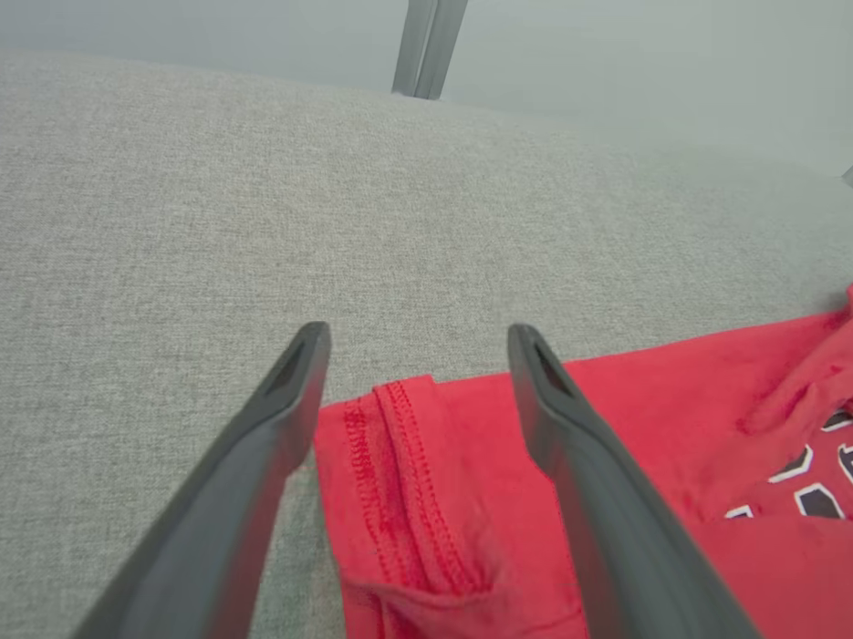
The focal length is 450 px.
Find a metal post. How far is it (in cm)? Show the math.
Pixel: (429, 46)
Edge pixels: (401, 41), (453, 51)
Apparent size = sqrt((453 - 401)^2 + (51 - 41)^2) = 53 px
True size: about 7.5 cm
Depth = focal length * true size / apparent size = 450 * 7.5 / 53 = 63.7 cm
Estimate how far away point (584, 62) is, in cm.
66.2
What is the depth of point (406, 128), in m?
0.313
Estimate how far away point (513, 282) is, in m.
0.225
